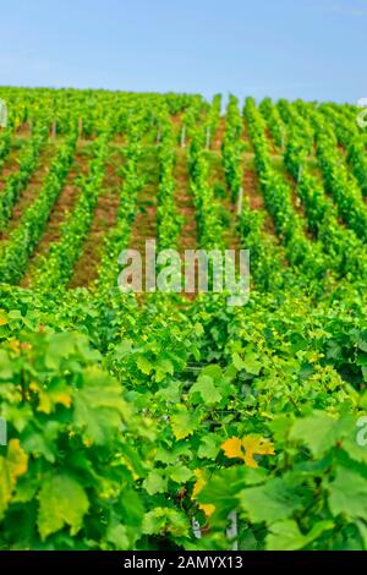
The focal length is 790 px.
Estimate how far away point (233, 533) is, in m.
4.25
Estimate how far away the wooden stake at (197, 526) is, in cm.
453.1
